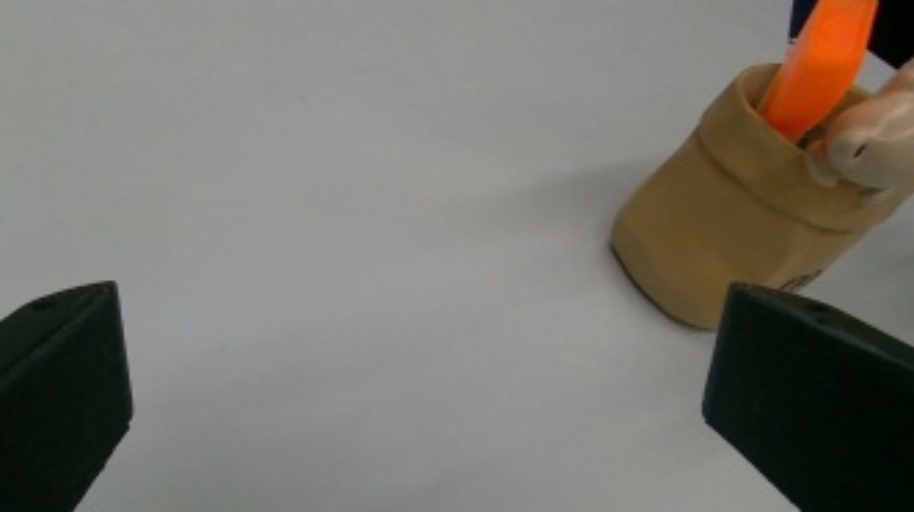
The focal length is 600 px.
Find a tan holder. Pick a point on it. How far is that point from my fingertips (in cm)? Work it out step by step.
Where the fingertips would meet: at (428, 337), depth ≈ 11.4 cm
Tan holder: at (728, 221), depth ≈ 20.9 cm
Forward = object depth − fingertip depth = 20.9 − 11.4 = 9.5 cm
Right of the fingertips ≈ 11.4 cm
Down from the fingertips ≈ -3.4 cm
Total distance = √(forward² + right² + down²) = √(9.5² + 11.4² + (-3.4)²) = 15.2 cm
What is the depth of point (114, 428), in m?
0.09
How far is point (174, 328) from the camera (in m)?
0.19
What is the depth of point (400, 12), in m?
0.34
